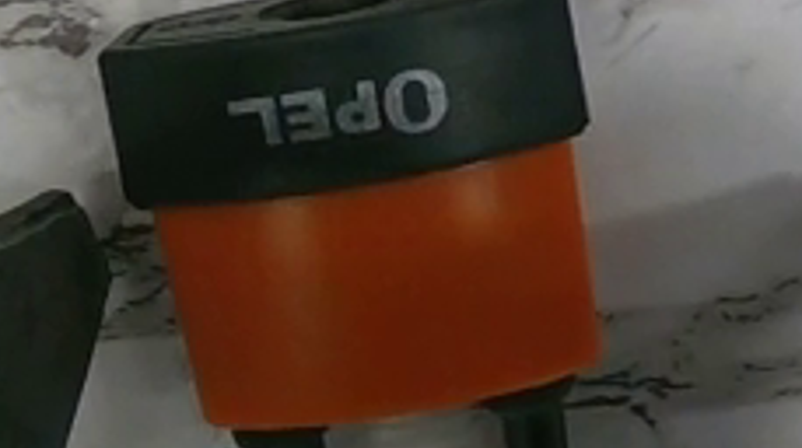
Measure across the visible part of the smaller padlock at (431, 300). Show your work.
Real span ≈ 4.1 cm
Edge pixels: (188, 346), (591, 270)
Apparent span = √((591 - 188)² + (346 - 270)²) = 410 px
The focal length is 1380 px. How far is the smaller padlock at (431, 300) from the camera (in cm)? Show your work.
Depth = focal length × real span / apparent span = 1380 × 4.1 / 410 = 13.8 cm
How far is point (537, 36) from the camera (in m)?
0.131
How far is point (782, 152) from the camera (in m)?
0.155
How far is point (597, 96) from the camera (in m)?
0.154
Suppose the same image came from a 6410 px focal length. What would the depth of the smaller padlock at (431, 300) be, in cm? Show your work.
Depth = focal length × real span / apparent span = 6410 × 4.1 / 410 = 64.1 cm
